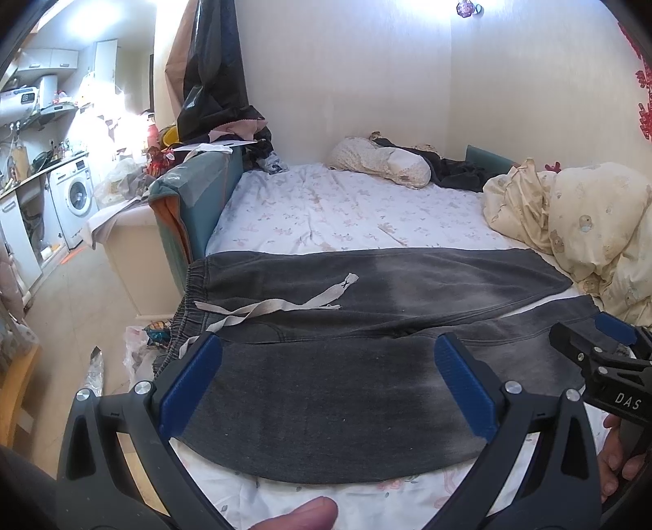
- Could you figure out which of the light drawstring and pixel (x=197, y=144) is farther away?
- pixel (x=197, y=144)
